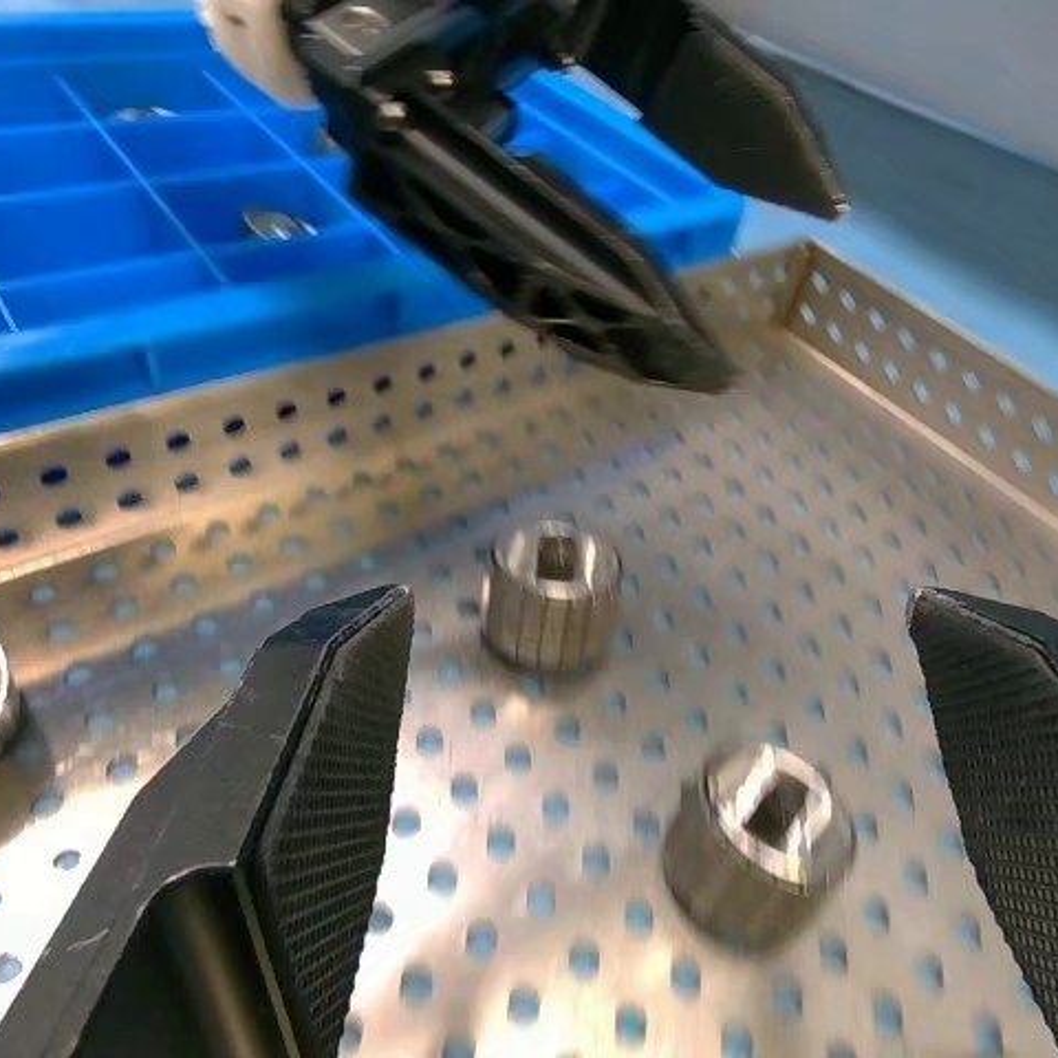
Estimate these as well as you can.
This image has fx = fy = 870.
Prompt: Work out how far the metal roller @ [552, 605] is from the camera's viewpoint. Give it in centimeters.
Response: ~20.7 cm

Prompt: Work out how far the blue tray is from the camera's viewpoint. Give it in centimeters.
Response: ~28.0 cm

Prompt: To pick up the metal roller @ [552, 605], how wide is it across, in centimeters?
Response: ~3.4 cm

